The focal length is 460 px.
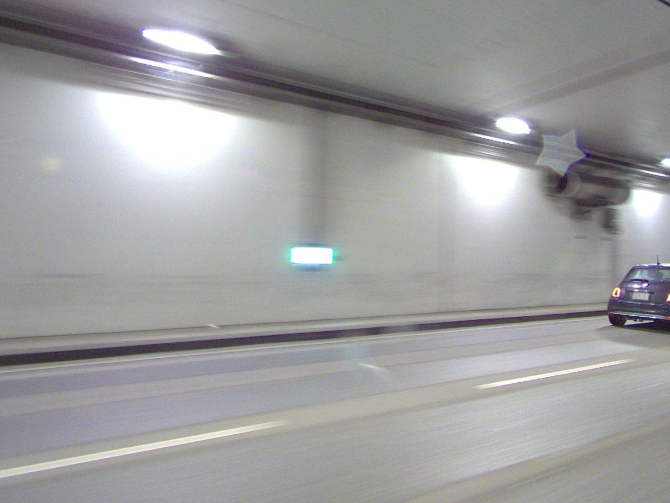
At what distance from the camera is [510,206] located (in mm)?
13459

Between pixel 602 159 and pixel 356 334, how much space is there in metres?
12.2

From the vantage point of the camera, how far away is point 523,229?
1382 centimetres

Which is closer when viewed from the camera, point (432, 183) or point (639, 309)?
point (639, 309)

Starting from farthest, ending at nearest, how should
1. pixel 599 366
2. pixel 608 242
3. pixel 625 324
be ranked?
1. pixel 608 242
2. pixel 625 324
3. pixel 599 366

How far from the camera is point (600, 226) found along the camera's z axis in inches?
630

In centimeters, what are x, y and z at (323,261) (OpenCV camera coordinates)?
(-25, 22, 1007)

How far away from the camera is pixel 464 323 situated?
412 inches

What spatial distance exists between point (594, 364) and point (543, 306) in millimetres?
6858

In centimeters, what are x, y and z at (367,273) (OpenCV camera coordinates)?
(73, 48, 1068)

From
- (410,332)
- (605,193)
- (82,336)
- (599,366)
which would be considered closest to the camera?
(599,366)

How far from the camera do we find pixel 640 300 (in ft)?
32.5

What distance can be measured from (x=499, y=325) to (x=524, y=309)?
7.14 ft

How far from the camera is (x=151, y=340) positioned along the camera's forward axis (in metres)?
7.37

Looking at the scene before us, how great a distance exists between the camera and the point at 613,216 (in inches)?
633

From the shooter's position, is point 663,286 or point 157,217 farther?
point 663,286

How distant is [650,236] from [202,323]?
17.2 meters

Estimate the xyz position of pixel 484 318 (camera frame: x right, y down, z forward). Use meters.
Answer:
(3.47, 1.50, 10.91)

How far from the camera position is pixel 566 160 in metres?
15.0

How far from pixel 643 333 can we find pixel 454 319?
12.3ft

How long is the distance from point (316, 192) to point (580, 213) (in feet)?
32.6

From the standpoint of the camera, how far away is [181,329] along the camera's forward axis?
825cm

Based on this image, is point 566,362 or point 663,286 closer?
point 566,362
